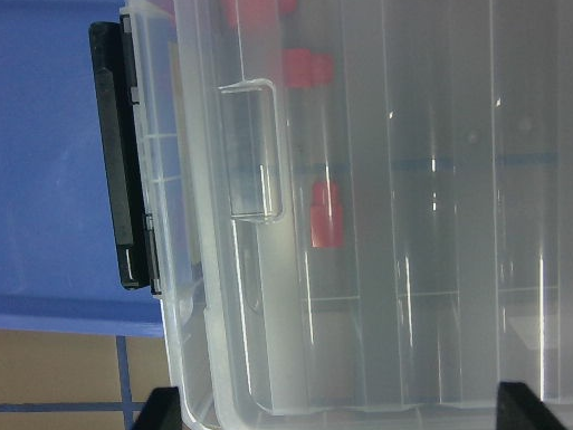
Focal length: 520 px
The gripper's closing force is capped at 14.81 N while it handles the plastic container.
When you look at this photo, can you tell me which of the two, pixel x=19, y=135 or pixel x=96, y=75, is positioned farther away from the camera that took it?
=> Pixel x=19, y=135
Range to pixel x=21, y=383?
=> Approximately 541 millimeters
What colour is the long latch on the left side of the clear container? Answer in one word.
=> Black
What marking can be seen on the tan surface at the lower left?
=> It has dark blue lines that cross each other like a grid.
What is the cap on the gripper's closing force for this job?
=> 14.81 N
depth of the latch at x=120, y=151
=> Approximately 339 millimeters
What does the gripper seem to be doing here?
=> It seems to be approaching a lidded clear container, perhaps to open it or handle it.
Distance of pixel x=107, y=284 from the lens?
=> Approximately 512 millimeters
